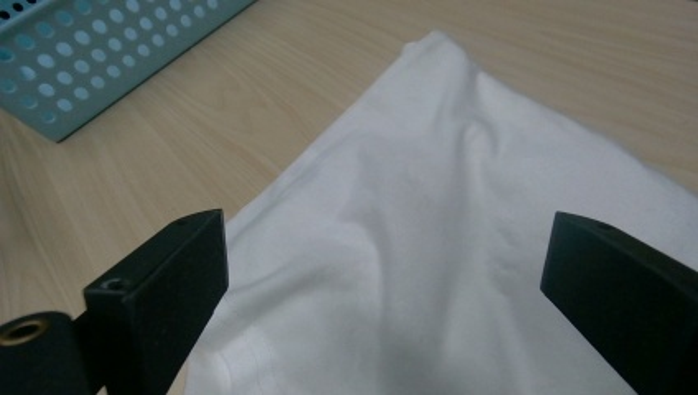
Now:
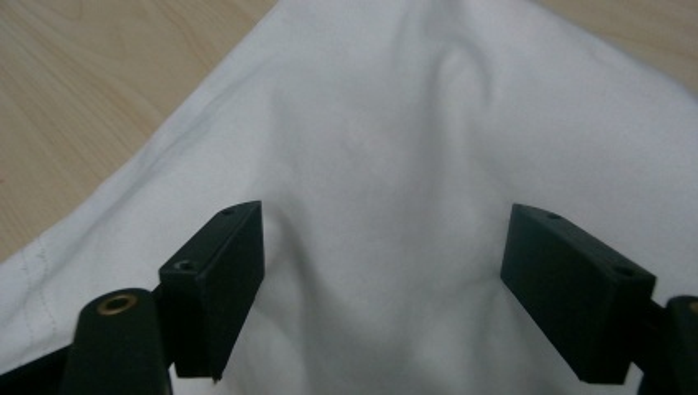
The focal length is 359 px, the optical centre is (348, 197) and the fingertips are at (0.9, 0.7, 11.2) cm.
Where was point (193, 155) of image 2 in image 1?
[308, 188]
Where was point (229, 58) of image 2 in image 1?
[328, 131]
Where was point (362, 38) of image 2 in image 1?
[415, 118]
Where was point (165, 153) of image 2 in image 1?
[288, 188]
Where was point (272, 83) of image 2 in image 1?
[358, 145]
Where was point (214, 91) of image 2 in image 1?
[319, 150]
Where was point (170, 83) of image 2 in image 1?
[283, 147]
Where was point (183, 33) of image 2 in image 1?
[291, 116]
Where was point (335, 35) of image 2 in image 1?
[397, 116]
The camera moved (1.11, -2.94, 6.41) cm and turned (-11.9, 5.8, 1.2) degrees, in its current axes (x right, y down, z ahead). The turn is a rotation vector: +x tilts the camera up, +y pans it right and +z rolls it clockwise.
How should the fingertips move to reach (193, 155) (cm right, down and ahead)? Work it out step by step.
Same point in image 1: (308, 188)
Lens distortion: small
Corrected for the turn = (308, 188) rotated by (11.9, -5.8, -1.2) degrees = (268, 112)
Shift in x = 268 - 193 = 75 px
Pixels from centre = 268 - 348 = -80 px
Depth = (focal length * move right - pixels from centre * move ahead) / shift = (359 * 1.11 - (-80) * 6.41) / 75 = (398.49 - (-512.8)) / 75 = 911.29 / 75 = 12.2 cm
Right of the camera = (x - centre x) * depth / focal length = (193 - 348) * 12.2 / 359 = -5.3 cm
Down from the camera = (y - centre y) * depth / focal length = (155 - 197) * 12.2 / 359 = -1.4 cm
From the fingertips = (right, down, depth) - fingertips = (-5.3, -1.4, 12.2) - (0.9, 0.7, 11.2) = (-6.2, -2.1, 1.0) cm
Between the fingers? no
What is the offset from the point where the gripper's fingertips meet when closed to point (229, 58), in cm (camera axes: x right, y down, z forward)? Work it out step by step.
Same point in image 1: (328, 131)
Lens distortion: small
Corrected for the turn = (328, 131) rotated by (11.9, -5.8, -1.2) degrees = (286, 49)
Shift in x = 286 - 229 = 57 px
Pixels from centre = 286 - 348 = -62 px
Depth = (focal length * move right - pixels from centre * move ahead) / shift = (359 * 1.11 - (-62) * 6.41) / 57 = (398.49 - (-397.42)) / 57 = 795.91 / 57 = 14.0 cm
Right of the camera = (x - centre x) * depth / focal length = (229 - 348) * 14.0 / 359 = -4.6 cm
Down from the camera = (y - centre y) * depth / focal length = (58 - 197) * 14.0 / 359 = -5.4 cm
From the fingertips = (right, down, depth) - fingertips = (-4.6, -5.4, 14.0) - (0.9, 0.7, 11.2) = (-5.5, -6.1, 2.8) cm
Between the fingers? no
